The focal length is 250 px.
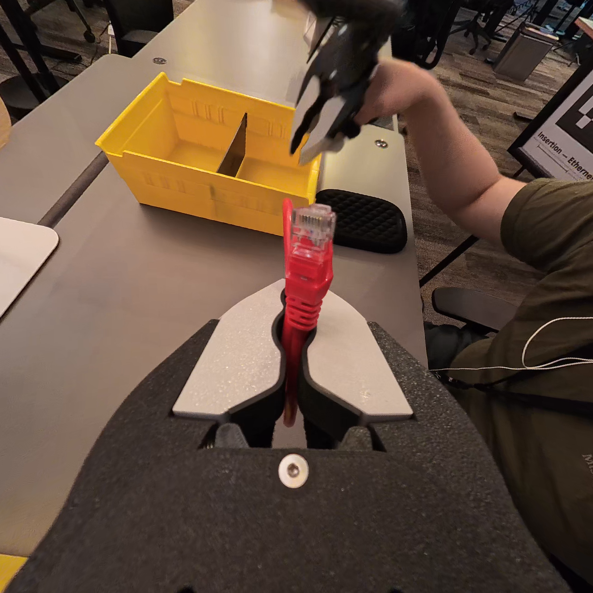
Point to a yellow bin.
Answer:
[205,166]

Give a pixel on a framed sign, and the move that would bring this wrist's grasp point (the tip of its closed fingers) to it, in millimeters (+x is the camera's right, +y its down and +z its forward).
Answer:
(565, 128), offset (628, -384, 437)

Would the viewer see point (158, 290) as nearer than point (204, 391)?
No

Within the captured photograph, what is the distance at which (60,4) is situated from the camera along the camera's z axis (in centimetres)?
201.6

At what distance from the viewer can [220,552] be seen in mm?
40

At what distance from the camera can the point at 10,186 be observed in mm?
382

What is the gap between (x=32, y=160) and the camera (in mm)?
413

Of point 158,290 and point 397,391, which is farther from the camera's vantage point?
point 158,290

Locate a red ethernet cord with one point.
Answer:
[303,308]

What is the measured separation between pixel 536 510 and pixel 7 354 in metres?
0.64

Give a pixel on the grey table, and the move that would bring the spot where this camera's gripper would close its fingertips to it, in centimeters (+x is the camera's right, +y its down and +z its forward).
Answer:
[134,288], offset (-22.1, -0.2, 19.8)

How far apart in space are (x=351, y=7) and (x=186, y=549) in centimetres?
37.2

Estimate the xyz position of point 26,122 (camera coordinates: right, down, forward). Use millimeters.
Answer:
(-489, -316, 451)

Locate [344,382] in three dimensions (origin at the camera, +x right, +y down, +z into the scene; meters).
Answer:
(0.014, 0.025, 0.072)

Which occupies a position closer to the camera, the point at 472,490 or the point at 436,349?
the point at 472,490

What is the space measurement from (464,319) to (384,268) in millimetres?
277

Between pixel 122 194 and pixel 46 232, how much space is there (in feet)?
0.39

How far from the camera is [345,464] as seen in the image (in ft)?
0.17

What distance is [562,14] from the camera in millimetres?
4091

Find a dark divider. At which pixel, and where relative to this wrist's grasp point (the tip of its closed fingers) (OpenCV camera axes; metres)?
(234, 147), offset (-0.102, -0.238, 0.268)

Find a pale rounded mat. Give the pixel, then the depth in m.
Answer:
[22,253], 0.333 m

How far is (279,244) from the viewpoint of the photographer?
16.59 inches

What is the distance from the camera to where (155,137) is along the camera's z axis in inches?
16.57
